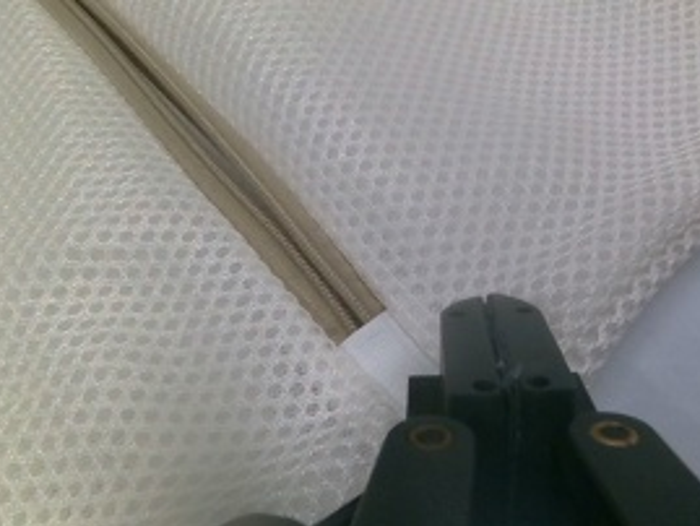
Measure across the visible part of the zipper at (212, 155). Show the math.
Physical span: about 1.6 cm
Opposite edges: (189, 176), (238, 133)
Apparent span = sqrt((238 - 189)^2 + (176 - 133)^2) = 65 px
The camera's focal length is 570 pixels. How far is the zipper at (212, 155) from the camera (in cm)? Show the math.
Distance = focal length * physical span / apparent span = 570 * 1.6 / 65 = 14.0 cm
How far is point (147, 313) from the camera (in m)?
0.099
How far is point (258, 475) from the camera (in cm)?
8.9
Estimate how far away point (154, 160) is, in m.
0.128
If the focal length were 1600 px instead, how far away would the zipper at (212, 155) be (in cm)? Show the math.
Distance = focal length * physical span / apparent span = 1600 * 1.6 / 65 = 39.4 cm
